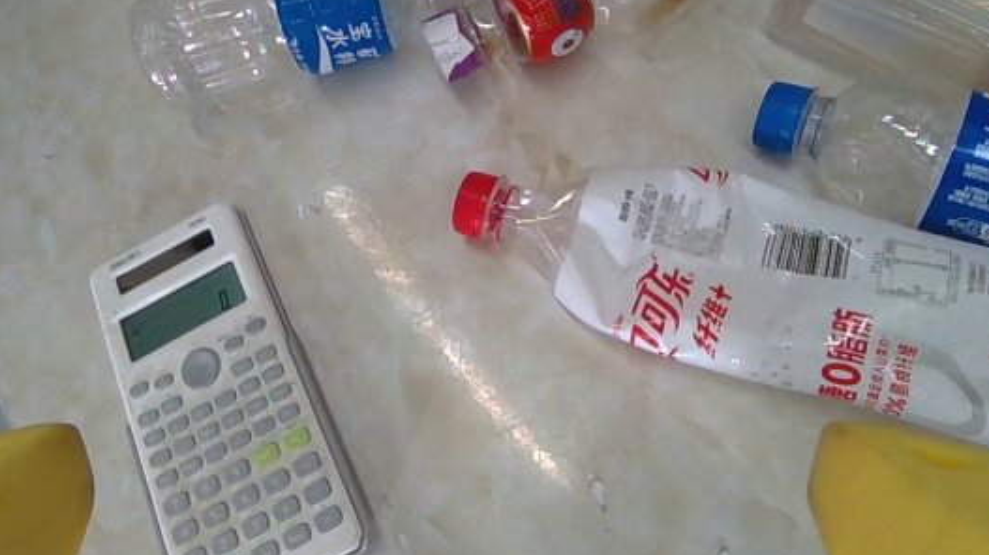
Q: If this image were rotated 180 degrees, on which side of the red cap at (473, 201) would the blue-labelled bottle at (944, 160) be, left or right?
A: left
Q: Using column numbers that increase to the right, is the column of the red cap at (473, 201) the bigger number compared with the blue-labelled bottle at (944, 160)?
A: no
